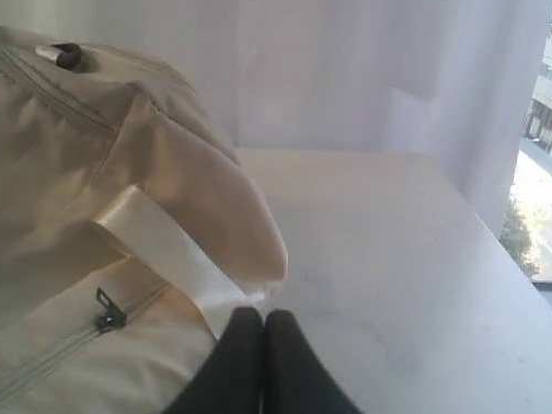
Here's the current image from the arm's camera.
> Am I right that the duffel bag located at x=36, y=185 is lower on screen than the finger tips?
no
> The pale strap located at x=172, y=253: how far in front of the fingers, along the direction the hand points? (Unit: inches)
8.0 in
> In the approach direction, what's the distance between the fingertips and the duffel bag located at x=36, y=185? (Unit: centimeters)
25.6 cm
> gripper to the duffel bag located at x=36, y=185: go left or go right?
left
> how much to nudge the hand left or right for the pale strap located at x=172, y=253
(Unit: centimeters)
left: 5.4 cm
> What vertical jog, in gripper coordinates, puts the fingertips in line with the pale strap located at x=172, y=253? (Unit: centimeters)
down: 7.3 cm
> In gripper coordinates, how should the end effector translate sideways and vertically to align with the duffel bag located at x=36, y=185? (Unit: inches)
left: 6.0 in and down: 1.8 in
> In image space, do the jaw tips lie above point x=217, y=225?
no
